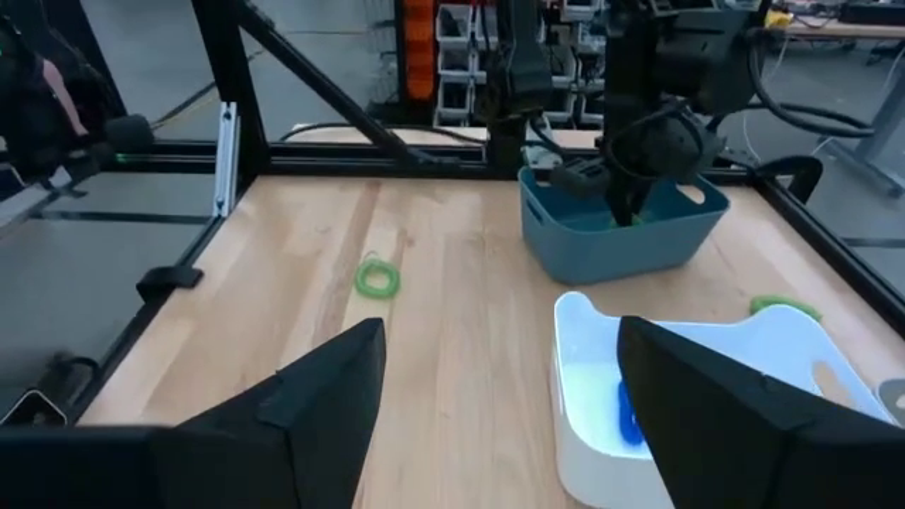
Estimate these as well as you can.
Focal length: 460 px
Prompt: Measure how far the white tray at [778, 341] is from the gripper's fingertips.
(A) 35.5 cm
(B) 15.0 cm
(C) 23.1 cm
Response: A

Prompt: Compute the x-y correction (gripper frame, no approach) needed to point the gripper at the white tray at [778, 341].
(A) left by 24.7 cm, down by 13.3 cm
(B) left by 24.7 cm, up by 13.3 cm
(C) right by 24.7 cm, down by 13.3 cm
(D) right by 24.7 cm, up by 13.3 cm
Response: C

